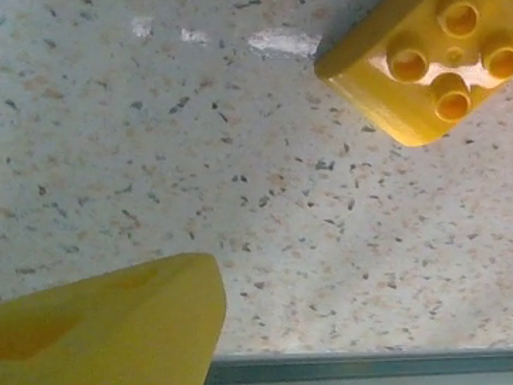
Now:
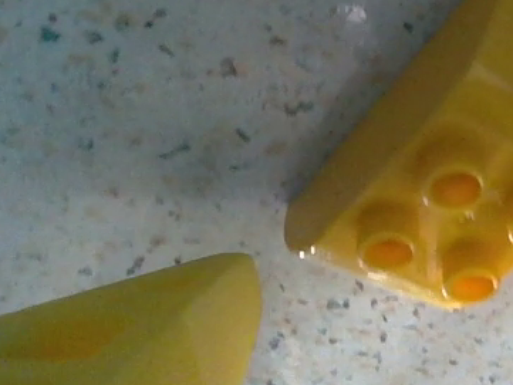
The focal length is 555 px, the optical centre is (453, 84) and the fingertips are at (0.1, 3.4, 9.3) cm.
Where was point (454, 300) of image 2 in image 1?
[434, 129]
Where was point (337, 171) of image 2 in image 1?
[362, 31]
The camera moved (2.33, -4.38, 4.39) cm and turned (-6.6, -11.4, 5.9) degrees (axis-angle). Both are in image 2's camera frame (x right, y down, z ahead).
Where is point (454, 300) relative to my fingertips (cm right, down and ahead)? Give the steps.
In image 1: (434, 129)
Lens distortion: small
Without the rotation = (434, 129) rotated by (6.6, 11.4, -5.9) degrees = (547, 61)
Shift in y = 61 - 300 = -239 px
Pixels from centre = 61 - 84 = -23 px
Depth = (focal length · move down - pixels from centre · move ahead) / shift = (555 · (-4.38) - (-23) · 4.39) / (-239) = (-2430.9 - (-100.97)) / (-239) = -2329.93 / (-239) = 9.7 cm
Right of the camera = (x - centre x) · depth / focal length = (454 - 453) · 9.7 / 555 = 0.0 cm
Down from the camera = (y - centre y) · depth / focal length = (300 - 84) · 9.7 / 555 = 3.8 cm
From the fingertips = (right, down, depth) - fingertips = (0.0, 3.8, 9.7) - (0.1, 3.4, 9.3) = (-0.1, 0.4, 0.4) cm
Between the fingers? yes
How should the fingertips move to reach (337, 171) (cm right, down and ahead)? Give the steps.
In image 1: (362, 31)
Lens distortion: small
Without the rotation = (362, 31) rotated by (6.6, 11.4, -5.9) degrees = (464, -29)
Shift in y = -29 - 171 = -200 px
Pixels from centre = -29 - 84 = -113 px
Depth = (focal length · move down - pixels from centre · move ahead) / shift = (555 · (-4.38) - (-113) · 4.39) / (-200) = (-2430.9 - (-496.07)) / (-200) = -1934.83 / (-200) = 9.7 cm
Right of the camera = (x - centre x) · depth / focal length = (337 - 453) · 9.7 / 555 = -2.0 cm
Down from the camera = (y - centre y) · depth / focal length = (171 - 84) · 9.7 / 555 = 1.5 cm
From the fingertips = (right, down, depth) - fingertips = (-2.0, 1.5, 9.7) - (0.1, 3.4, 9.3) = (-2.1, -1.9, 0.4) cm
Between the fingers? maybe
